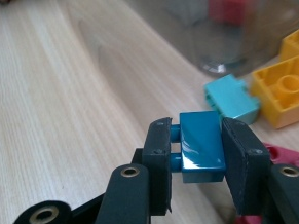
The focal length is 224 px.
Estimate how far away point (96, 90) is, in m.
0.177
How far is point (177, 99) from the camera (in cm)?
15.9
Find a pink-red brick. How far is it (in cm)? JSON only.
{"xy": [294, 158], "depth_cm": 11.0}
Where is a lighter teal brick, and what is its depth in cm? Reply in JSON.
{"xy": [230, 101], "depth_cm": 13.2}
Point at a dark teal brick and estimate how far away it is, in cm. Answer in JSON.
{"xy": [199, 147], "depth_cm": 9.3}
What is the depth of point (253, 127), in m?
0.137
